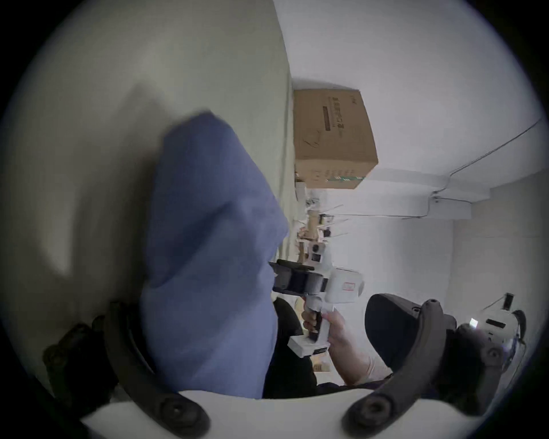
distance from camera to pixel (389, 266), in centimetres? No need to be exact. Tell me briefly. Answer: About 298 cm.
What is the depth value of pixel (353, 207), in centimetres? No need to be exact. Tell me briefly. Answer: About 322 cm from the camera.
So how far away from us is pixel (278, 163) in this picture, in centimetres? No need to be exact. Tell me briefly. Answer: About 33 cm from the camera.
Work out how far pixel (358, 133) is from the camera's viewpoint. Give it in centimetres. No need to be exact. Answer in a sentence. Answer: Its depth is about 80 cm.
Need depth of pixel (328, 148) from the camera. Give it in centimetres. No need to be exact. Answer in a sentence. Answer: I'd estimate 83 cm.
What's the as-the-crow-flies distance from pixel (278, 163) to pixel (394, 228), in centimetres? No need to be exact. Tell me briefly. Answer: Roughly 390 cm.
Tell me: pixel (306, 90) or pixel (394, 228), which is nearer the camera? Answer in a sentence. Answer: That would be pixel (306, 90).
